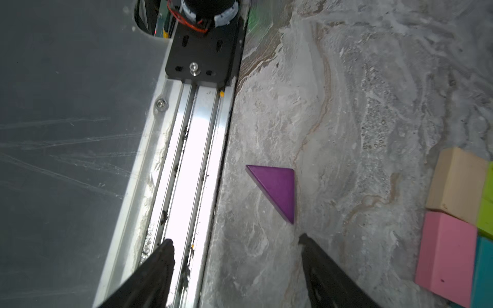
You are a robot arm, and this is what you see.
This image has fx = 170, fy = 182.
Is the lone purple triangle block on the gripper's line, within 2 cm? no
